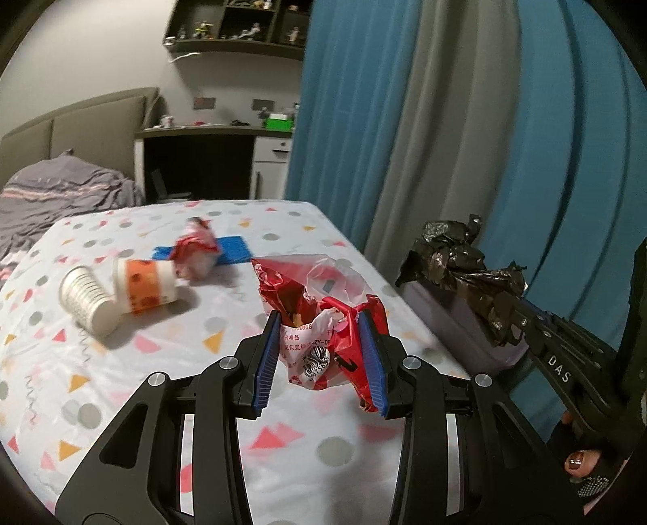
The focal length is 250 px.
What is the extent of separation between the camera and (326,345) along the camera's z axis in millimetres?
114

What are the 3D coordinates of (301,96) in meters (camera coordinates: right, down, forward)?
(-0.110, -0.892, 1.156)

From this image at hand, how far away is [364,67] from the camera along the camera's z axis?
2.110 feet

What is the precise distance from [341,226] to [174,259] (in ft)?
2.035

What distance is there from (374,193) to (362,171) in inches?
3.34

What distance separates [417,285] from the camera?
350mm

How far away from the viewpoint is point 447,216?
49.5 centimetres

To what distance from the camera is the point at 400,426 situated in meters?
0.197

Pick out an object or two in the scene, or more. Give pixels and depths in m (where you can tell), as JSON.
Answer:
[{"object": "white patterned tablecloth", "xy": [134, 364], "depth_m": 0.191}, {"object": "crumpled red-and-white wrapper", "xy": [196, 250], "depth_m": 0.309}, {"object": "orange-banded white cup", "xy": [148, 285], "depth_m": 0.239}, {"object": "ribbed white paper cup", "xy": [87, 297]}]

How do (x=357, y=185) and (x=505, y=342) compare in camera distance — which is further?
(x=357, y=185)

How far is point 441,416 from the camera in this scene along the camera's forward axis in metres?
0.051

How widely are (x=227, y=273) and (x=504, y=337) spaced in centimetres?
36.8

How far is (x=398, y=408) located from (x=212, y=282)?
33.2 centimetres

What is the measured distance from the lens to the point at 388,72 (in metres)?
0.530

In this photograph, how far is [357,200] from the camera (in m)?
0.736

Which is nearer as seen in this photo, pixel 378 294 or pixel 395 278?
pixel 378 294

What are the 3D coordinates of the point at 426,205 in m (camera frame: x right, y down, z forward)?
(0.252, -0.123, 0.546)

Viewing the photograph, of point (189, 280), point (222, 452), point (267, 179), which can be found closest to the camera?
point (222, 452)
